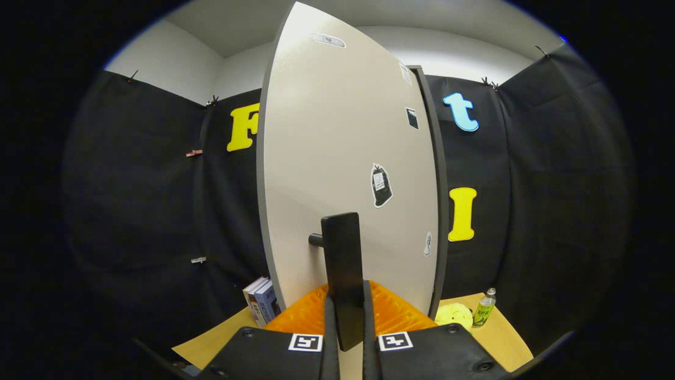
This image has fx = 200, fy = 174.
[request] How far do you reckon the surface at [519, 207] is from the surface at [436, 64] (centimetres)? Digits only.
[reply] 120.3
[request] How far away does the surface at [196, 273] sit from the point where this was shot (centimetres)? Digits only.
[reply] 80.2
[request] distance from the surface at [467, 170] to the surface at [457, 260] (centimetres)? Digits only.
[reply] 58.2
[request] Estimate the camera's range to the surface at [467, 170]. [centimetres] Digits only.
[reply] 89.4
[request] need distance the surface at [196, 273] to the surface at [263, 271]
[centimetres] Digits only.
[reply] 44.4
